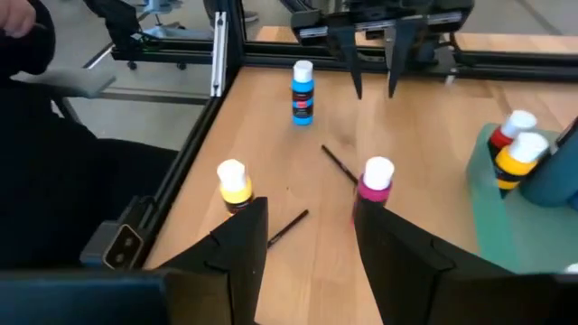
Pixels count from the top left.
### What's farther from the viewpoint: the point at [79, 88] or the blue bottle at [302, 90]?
The farther one is the point at [79, 88].

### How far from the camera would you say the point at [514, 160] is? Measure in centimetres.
31.1 cm, roughly.

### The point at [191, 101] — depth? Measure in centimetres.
198.1 cm or so.

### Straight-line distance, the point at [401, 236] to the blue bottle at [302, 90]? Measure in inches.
It comes to 14.7 in.

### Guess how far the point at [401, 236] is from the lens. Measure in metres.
Close to 0.075 m.

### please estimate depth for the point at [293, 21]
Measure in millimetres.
Its depth is about 322 mm.

